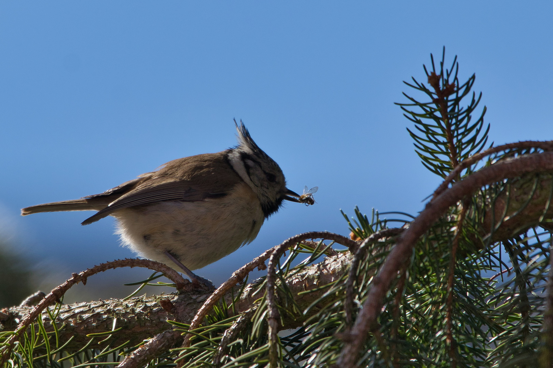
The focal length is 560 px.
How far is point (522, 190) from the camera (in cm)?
11.8
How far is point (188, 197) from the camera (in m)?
0.230
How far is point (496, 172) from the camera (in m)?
0.107
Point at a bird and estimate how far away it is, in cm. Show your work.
Position in the image: (191, 206)
Edges: (23, 215), (310, 197)
Size in the image = sqrt((310 - 23)^2 + (215 - 197)^2) = 288 px
Real size ≈ 11.8 cm
Distance = focal length * real size / size in the image = 560 * 11.8 / 288 = 22.9 cm
